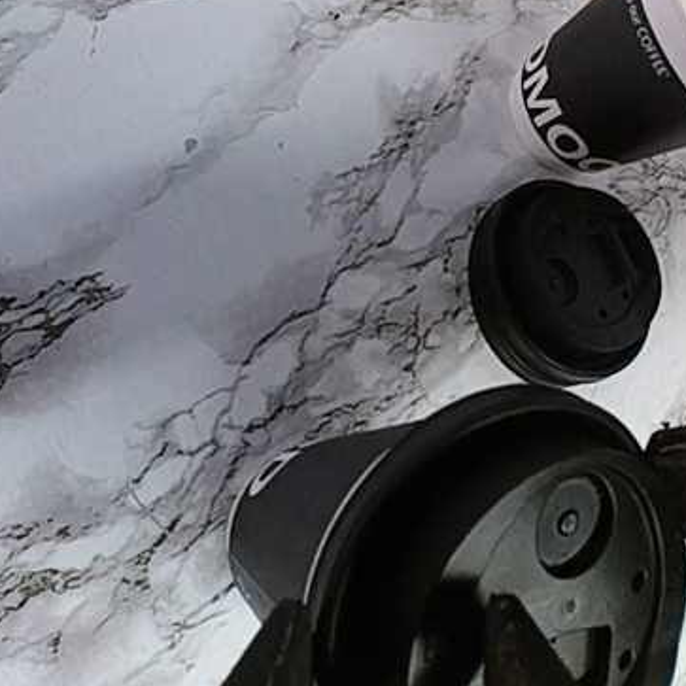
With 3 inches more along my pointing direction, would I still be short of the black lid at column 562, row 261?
yes
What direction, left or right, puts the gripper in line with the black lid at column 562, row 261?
right
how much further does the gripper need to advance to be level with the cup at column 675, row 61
154 millimeters
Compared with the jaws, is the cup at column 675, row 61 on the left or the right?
right
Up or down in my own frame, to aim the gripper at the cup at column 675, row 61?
up
